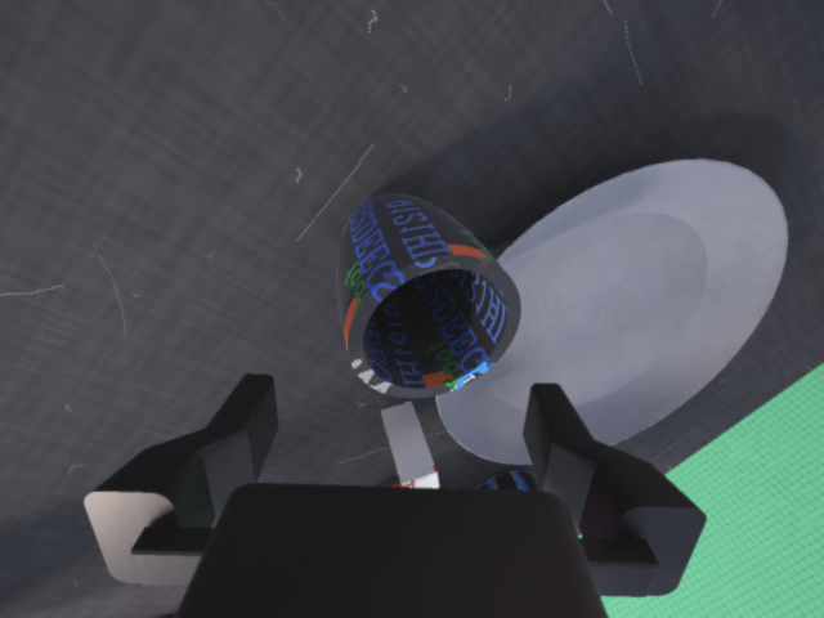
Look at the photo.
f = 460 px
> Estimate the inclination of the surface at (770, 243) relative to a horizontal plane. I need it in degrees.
~37 deg
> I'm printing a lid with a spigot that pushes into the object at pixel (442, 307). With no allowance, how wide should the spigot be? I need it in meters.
~0.05 m
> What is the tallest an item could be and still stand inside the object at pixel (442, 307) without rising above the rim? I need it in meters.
~0.07 m
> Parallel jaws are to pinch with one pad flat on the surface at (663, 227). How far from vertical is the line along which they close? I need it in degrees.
~0 deg
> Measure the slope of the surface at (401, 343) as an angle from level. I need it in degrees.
~87 deg
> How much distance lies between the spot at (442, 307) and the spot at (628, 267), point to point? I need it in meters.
~0.12 m
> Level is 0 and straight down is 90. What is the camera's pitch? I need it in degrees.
~50 deg
